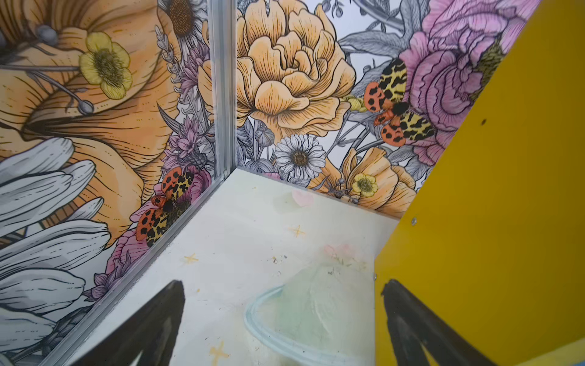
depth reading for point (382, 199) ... 500 mm
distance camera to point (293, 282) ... 331 mm
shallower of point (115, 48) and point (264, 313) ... point (115, 48)
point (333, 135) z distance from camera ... 459 mm
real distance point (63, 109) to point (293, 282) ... 350 mm
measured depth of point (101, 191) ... 268 mm
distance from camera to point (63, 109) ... 208 mm
